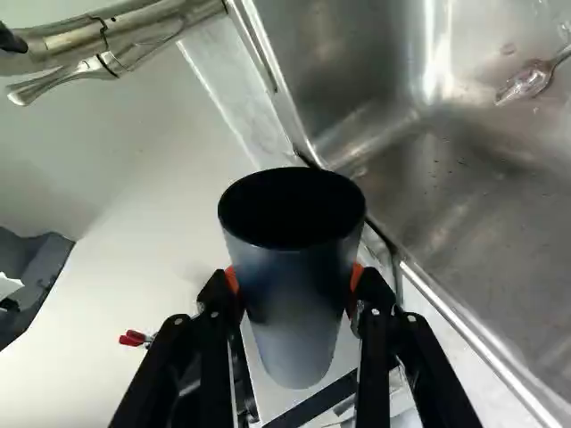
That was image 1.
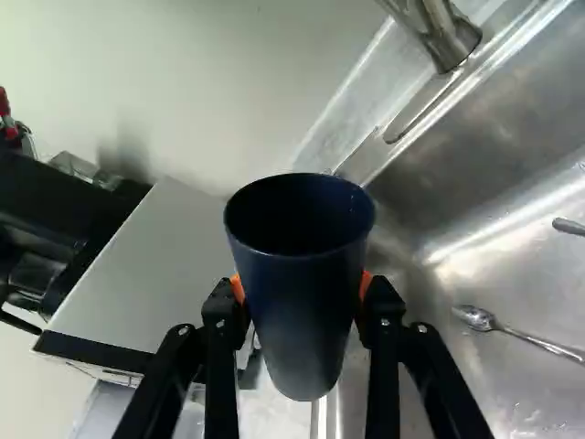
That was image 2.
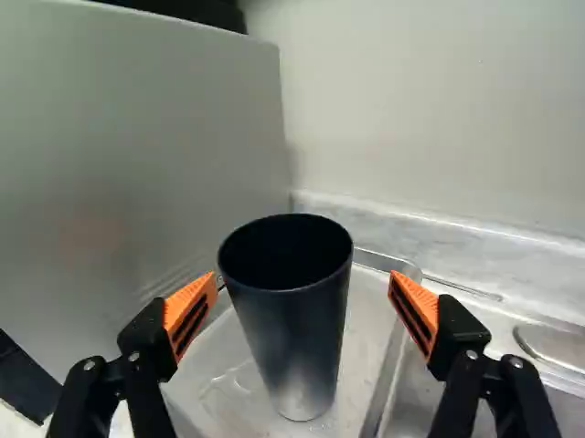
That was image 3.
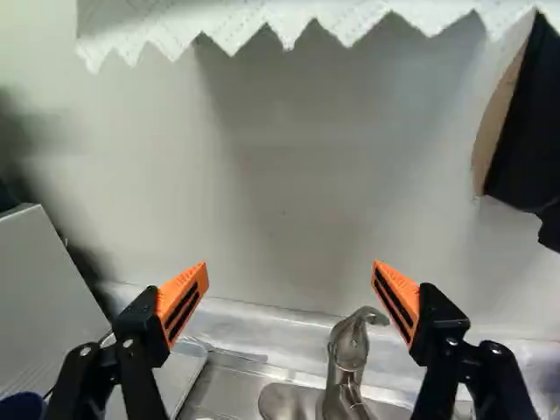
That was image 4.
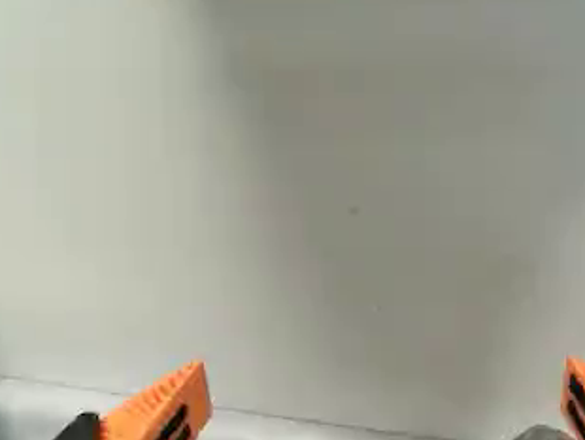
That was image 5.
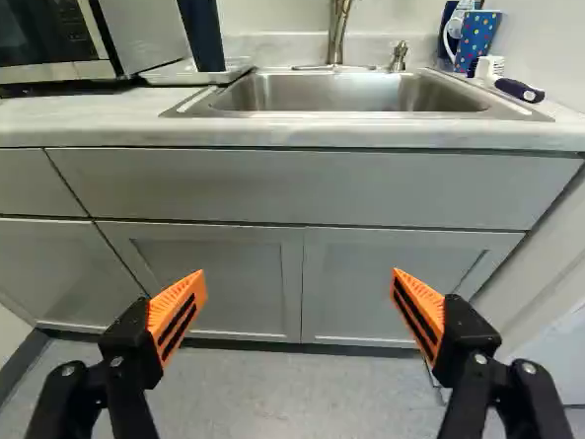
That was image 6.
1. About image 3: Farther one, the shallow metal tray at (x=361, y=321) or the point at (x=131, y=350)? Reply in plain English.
Of the shallow metal tray at (x=361, y=321) and the point at (x=131, y=350), the camera is farther from the shallow metal tray at (x=361, y=321).
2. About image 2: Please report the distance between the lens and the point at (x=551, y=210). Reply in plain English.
From where the picture was taken, the point at (x=551, y=210) is about 29.3 centimetres away.
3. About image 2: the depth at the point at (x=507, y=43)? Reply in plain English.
The estimated depth of the point at (x=507, y=43) from the camera is 22.4 centimetres.
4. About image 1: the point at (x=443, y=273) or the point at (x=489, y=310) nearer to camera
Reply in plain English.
In the comparison between the point at (x=443, y=273) and the point at (x=489, y=310), the closer to the camera is the point at (x=489, y=310).
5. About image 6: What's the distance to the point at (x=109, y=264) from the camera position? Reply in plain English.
The distance between the lens and the point at (x=109, y=264) is 62.8 centimetres.
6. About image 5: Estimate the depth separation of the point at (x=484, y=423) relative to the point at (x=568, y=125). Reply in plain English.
The offset in depth of the point at (x=484, y=423) relative to the point at (x=568, y=125) is 10.0 centimetres.
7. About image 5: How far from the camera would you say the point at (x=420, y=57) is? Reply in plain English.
The point at (x=420, y=57) has a depth from the camera of 24.1 centimetres.
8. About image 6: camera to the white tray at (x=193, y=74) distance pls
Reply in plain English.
The white tray at (x=193, y=74) is at a depth of 54.8 centimetres.
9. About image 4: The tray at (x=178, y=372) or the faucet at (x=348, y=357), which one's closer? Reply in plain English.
Between the tray at (x=178, y=372) and the faucet at (x=348, y=357), the nearer to the camera turns out to be the faucet.
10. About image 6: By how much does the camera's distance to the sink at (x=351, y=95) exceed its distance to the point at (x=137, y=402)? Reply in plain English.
Taking the point at (x=137, y=402) as the reference, the sink at (x=351, y=95) is farther away by 64.2 centimetres.
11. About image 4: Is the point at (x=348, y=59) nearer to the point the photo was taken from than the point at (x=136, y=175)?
Yes
